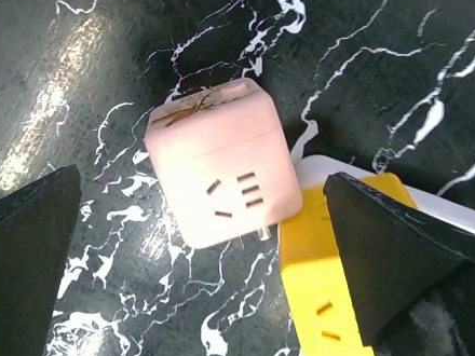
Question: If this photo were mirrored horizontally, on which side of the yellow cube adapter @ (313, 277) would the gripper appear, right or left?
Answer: right

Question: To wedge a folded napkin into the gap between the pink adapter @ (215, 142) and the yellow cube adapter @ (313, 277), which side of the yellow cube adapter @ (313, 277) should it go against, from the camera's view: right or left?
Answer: left

